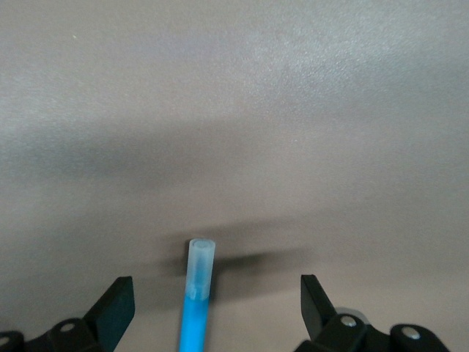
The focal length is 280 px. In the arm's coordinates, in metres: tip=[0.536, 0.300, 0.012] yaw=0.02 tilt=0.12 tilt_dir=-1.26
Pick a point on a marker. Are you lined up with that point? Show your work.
Marker: at (198, 301)
Spot straight below the gripper: (217, 267)
Offset right in the image ≈ -0.011 m
Offset up in the image ≈ -0.017 m
Image right, in the arm's axes = (cos(yaw), sin(yaw)) = (cos(0.02), sin(0.02)) = (1.000, 0.020)
Image up, in the arm's axes = (-sin(yaw), cos(yaw)) = (-0.020, 1.000)
Move = offset right × image right + offset up × image up = -0.011 × (1.000, 0.020) + (-0.017) × (-0.020, 1.000) = (-0.011, -0.017) m
Goal = tip + move = (0.536, 0.300) + (-0.011, -0.017) = (0.525, 0.283) m
Distance to move = √((-0.011)² + (-0.017)²) = 0.02025 m
Lined up (within 0.02 m)? 0.02025 ≥ 0.02, so no
